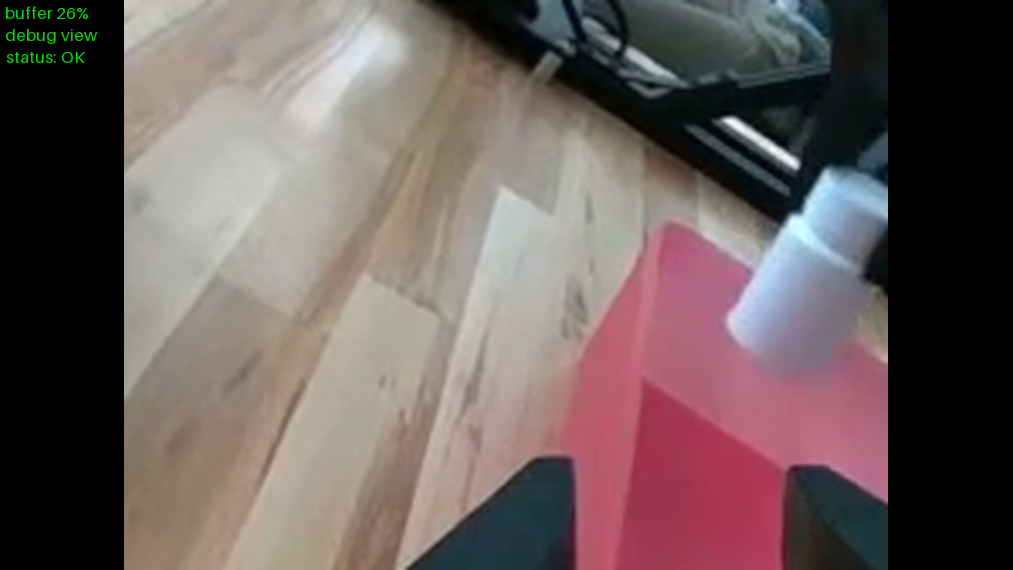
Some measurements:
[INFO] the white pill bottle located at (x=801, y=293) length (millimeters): 80
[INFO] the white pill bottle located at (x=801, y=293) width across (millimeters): 42
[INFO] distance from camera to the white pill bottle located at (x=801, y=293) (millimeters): 397
